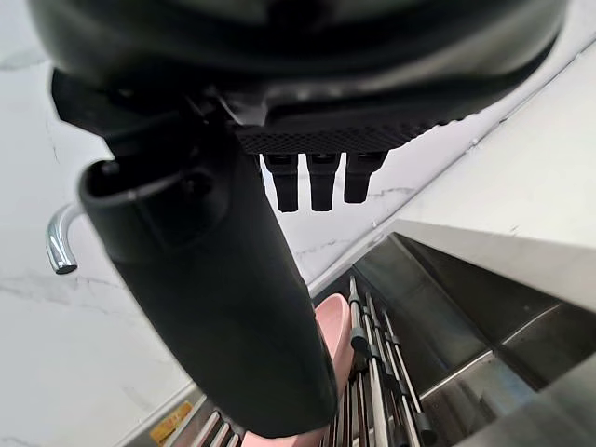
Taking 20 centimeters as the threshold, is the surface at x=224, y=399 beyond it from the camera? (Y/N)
N

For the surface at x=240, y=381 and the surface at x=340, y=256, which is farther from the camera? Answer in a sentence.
Given the surface at x=240, y=381 and the surface at x=340, y=256, the farther one from the lens is the surface at x=340, y=256.

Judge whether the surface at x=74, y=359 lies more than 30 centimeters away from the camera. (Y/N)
Y

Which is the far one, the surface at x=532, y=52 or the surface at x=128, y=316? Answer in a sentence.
Of the surface at x=532, y=52 and the surface at x=128, y=316, the more distant from the viewpoint is the surface at x=128, y=316.

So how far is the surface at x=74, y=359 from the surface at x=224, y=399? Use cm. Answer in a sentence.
Measured in 3D, the distance from the surface at x=74, y=359 to the surface at x=224, y=399 is 76.8 centimeters.

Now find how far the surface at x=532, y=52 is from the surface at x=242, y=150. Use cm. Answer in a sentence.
Measured in 3D, the distance from the surface at x=242, y=150 to the surface at x=532, y=52 is 6.6 centimeters.

